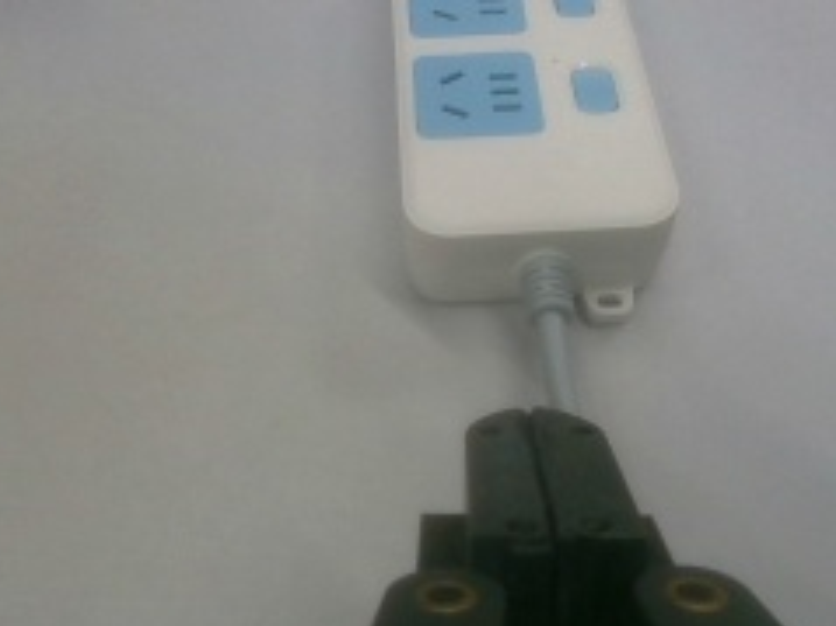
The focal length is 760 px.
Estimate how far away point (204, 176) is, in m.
0.23
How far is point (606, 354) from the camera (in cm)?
20.3
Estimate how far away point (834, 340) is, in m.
0.21
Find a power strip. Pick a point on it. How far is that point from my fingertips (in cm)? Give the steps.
Where the fingertips would meet: pixel (520, 477), depth ≈ 11.2 cm
Power strip: pixel (536, 166), depth ≈ 19.5 cm
Forward = object depth - fingertip depth = 19.5 - 11.2 = 8.3 cm
Right of the fingertips ≈ 1.1 cm
Down from the fingertips ≈ -7.4 cm
Straight-line distance = √(forward² + right² + down²) = √(8.3² + 1.1² + (-7.4)²) = 11.2 cm
